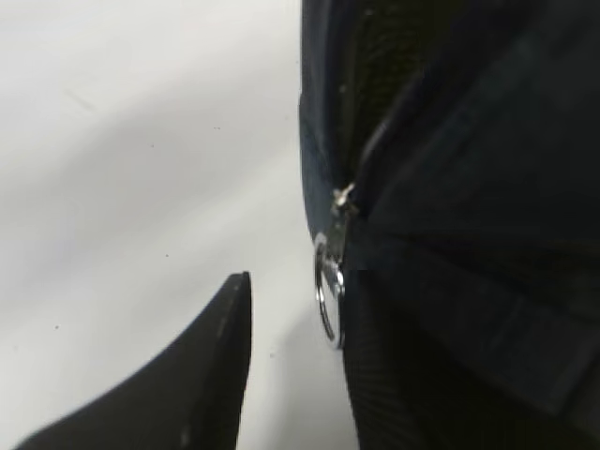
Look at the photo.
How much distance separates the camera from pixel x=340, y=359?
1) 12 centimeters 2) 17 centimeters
2)
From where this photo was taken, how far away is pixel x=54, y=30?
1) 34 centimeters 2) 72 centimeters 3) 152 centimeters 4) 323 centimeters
1)
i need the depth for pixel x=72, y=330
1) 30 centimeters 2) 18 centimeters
2)
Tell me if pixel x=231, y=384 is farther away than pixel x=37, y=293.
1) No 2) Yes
1)
